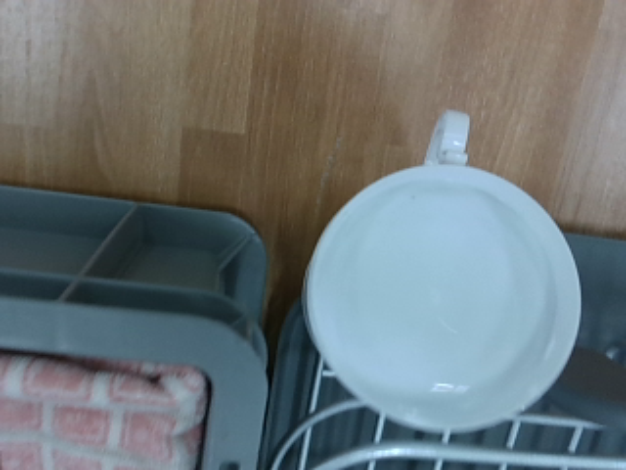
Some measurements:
distance camera pixel 102,298
Answer:
175 millimetres
Need depth of pixel 151,341 from the camera.
Answer:
164 millimetres
From where this photo was taken, how far away is pixel 460,34?
Answer:
258 millimetres
Is pixel 65,443 or is pixel 210,243 the farther one from the camera?
Answer:
pixel 210,243
